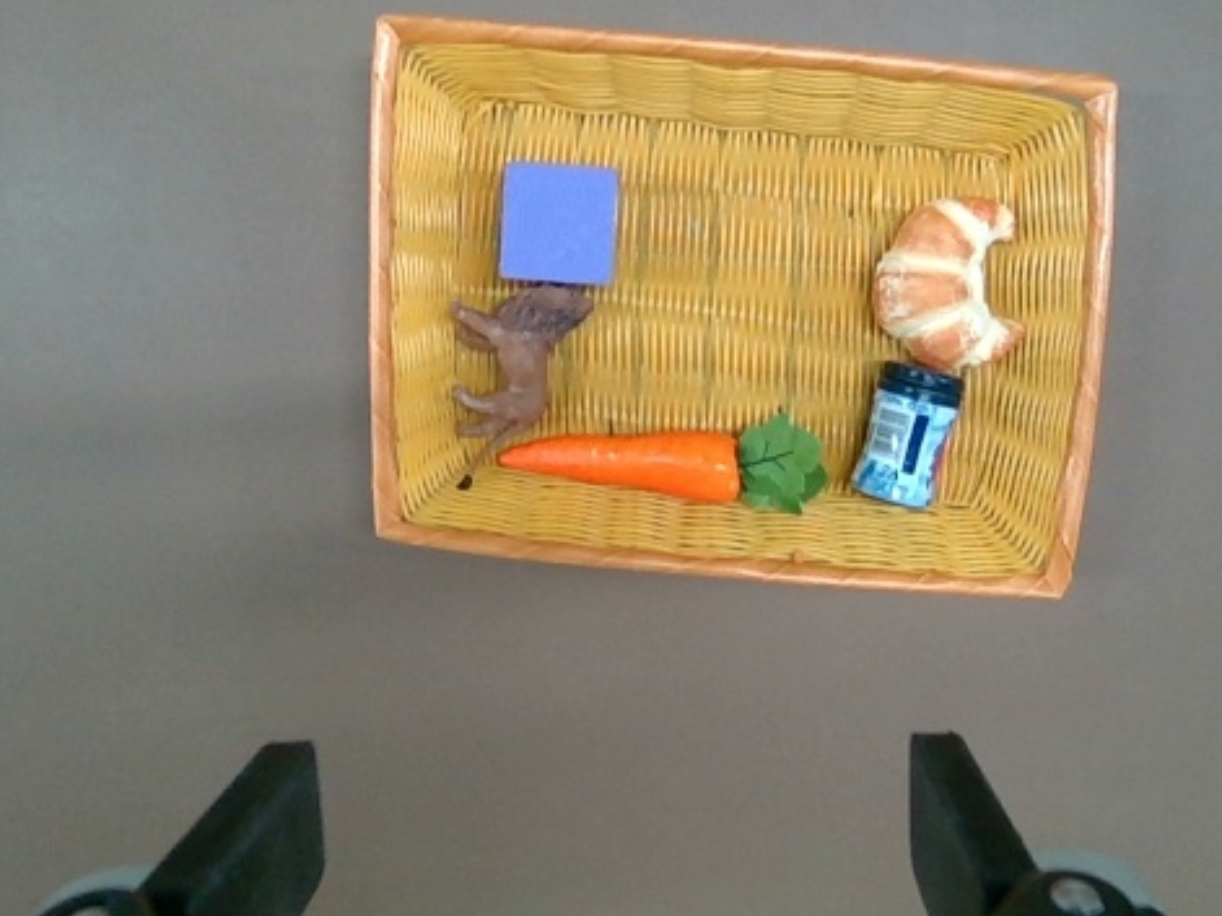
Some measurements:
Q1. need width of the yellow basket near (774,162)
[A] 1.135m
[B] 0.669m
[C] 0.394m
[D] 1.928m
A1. C

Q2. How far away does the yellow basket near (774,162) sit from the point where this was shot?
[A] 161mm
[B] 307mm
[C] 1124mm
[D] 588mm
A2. D

